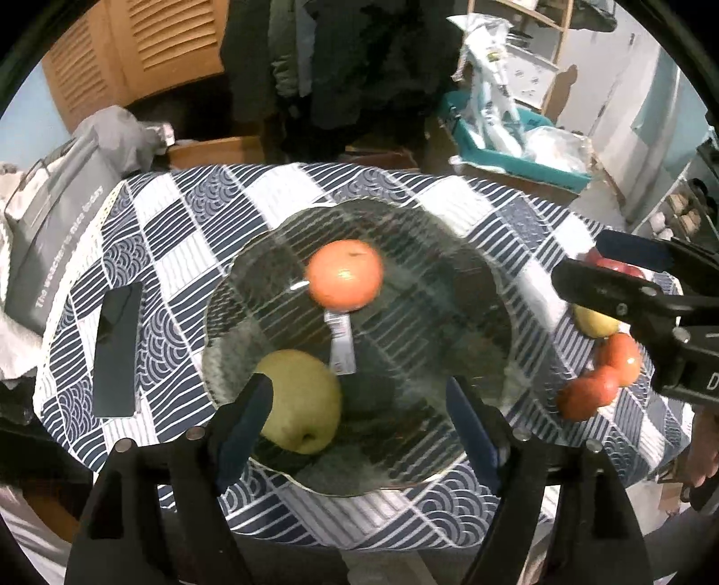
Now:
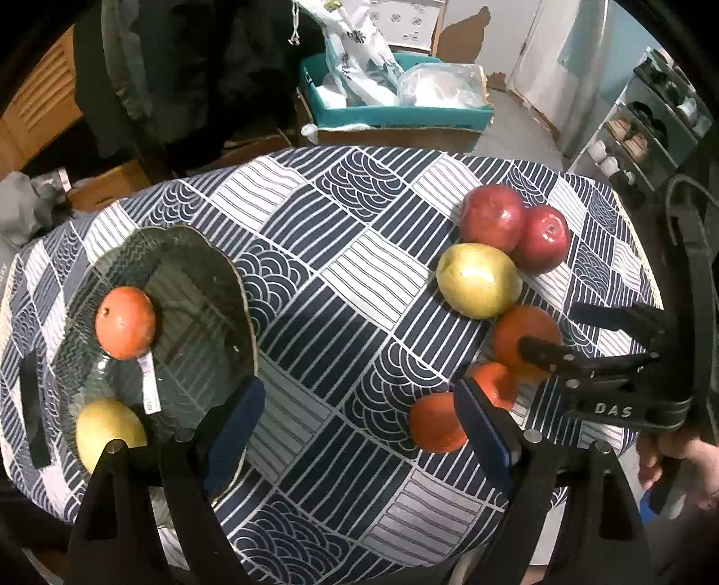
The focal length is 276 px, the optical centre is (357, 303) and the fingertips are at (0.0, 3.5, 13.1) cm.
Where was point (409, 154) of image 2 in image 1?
[553, 208]
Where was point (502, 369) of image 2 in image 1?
[613, 369]
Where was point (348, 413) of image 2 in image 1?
[533, 386]
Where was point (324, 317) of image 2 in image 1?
[519, 314]
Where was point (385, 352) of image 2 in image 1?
[549, 348]
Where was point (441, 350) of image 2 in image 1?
[573, 356]
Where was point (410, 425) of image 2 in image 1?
[559, 403]
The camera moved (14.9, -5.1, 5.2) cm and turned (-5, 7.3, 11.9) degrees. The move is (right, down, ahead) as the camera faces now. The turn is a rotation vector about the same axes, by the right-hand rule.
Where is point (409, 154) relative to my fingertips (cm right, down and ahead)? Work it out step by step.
Same point in image 1: (553, 208)
Lens distortion: too large to triangulate
Estimated depth ≈ 27.4 cm
Right of the camera ≈ 5.8 cm
Down from the camera ≈ -16.7 cm
From the fingertips = (right, down, depth) − fingertips = (5.8, -16.7, 27.4) − (0.0, 3.5, 13.1) = (5.8, -20.2, 14.3) cm
Is that point where the fingertips would close? no
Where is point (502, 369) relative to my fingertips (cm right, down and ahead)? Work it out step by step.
Same point in image 1: (613, 369)
Lens distortion: large, but it has little effect on this depth
Corrected for the turn = (613, 369) rotated by (5, -7.3, -11.9) degrees = (557, 294)
Shift in y = 294 − 369 = -75 px
Pixels from centre = 294 − 303 = -9 px
Depth = (focal length × move down − pixels from centre × move ahead) ÷ shift = (276 × (-5.1) − (-9) × 5.2) ÷ (-75) = (-1407.6 − (-46.8)) ÷ (-75) = -1360.8 ÷ (-75) = 18.1 cm
Right of the camera ≈ 10.8 cm
Down from the camera ≈ 4.9 cm
From the fingertips = (right, down, depth) − fingertips = (10.8, 4.9, 18.1) − (0.0, 3.5, 13.1) = (10.8, 1.4, 5.0) cm
Is that point where the fingertips would close? no
